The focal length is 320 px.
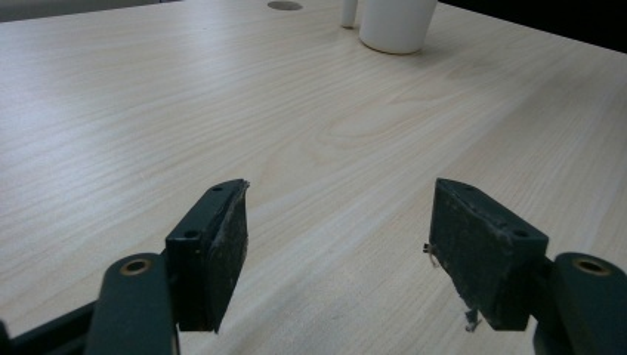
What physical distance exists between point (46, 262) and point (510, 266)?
164 millimetres

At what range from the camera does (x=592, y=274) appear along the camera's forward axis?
0.058m

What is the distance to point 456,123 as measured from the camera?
244 millimetres

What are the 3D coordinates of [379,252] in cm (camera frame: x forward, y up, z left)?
(14.9, -3.5, -3.1)

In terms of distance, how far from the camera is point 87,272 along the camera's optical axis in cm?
12.9

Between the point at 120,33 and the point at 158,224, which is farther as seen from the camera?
the point at 120,33

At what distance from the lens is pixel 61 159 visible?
0.176 metres

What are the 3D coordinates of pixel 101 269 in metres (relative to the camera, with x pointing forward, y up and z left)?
(0.130, -0.038, 0.087)

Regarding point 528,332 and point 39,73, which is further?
point 39,73

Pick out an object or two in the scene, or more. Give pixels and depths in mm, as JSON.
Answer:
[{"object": "cup", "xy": [397, 22], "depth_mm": 312}]

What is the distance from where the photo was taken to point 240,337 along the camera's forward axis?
116mm

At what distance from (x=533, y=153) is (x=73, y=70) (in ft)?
1.158

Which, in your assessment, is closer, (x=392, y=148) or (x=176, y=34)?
(x=392, y=148)

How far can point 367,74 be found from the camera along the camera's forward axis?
294 mm

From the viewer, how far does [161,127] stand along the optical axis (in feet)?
0.675

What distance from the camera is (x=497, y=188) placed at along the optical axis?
19.1cm

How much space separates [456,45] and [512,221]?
14.71 inches

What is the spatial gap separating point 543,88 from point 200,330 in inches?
14.38
